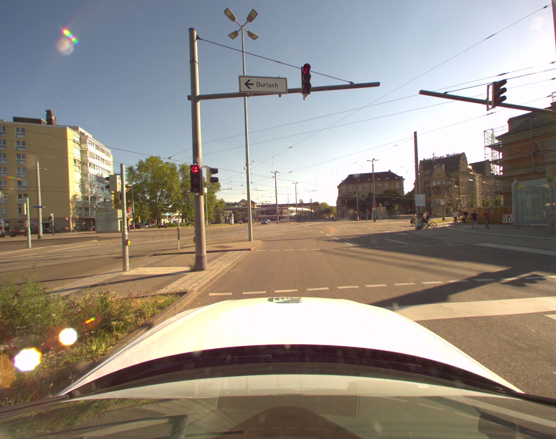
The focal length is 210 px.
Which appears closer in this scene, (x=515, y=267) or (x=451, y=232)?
(x=515, y=267)

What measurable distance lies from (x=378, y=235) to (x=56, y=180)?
63233 millimetres

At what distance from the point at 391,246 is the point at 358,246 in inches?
67.7

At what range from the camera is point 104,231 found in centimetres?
3767

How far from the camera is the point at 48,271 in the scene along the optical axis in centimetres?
718

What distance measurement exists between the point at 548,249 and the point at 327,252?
9.41 metres

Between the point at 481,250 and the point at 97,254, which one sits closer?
the point at 481,250

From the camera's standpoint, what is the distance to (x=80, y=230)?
1920 inches

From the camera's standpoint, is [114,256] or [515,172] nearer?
[114,256]

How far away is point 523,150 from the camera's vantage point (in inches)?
988

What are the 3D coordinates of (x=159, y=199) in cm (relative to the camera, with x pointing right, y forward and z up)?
(-3349, 5667, 494)

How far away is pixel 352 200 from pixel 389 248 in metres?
70.5

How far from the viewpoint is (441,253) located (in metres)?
8.74

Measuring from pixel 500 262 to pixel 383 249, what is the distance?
4029 millimetres

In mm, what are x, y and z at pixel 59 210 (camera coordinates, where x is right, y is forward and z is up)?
(-47804, 44689, 1574)

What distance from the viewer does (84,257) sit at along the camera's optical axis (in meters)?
10.2

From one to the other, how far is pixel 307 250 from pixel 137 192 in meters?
59.5

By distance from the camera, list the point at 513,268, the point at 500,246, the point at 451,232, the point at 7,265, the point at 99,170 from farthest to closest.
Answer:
1. the point at 99,170
2. the point at 451,232
3. the point at 500,246
4. the point at 7,265
5. the point at 513,268

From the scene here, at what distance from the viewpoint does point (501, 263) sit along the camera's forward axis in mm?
6796

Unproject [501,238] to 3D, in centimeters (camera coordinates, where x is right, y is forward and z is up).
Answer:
(1340, 1271, -121)

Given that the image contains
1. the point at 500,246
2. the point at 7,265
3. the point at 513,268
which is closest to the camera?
the point at 513,268

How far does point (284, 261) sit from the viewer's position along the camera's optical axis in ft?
25.2

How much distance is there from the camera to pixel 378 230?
22221 mm
